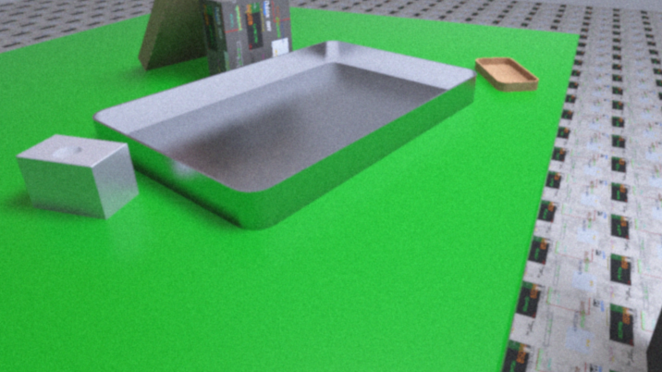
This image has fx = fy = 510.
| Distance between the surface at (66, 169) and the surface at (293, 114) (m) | 0.24 |
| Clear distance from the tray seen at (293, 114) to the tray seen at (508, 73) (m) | 0.04 |
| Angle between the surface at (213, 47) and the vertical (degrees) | 0 |
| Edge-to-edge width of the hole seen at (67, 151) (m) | 0.02 |
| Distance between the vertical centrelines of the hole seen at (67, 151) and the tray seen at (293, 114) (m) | 0.23 |
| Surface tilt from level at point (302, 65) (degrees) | 89 |
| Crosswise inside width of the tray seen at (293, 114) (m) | 0.23 |
